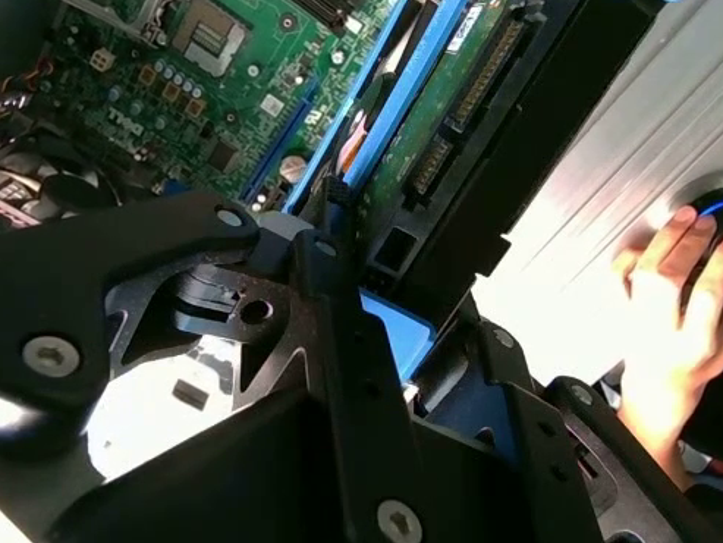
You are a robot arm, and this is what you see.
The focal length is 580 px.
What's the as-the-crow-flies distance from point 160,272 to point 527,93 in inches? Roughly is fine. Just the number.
3
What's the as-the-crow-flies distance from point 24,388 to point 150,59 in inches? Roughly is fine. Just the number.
15
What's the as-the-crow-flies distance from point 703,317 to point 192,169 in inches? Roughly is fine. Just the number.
15
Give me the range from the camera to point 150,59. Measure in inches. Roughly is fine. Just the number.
15
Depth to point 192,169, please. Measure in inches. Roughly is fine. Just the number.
17
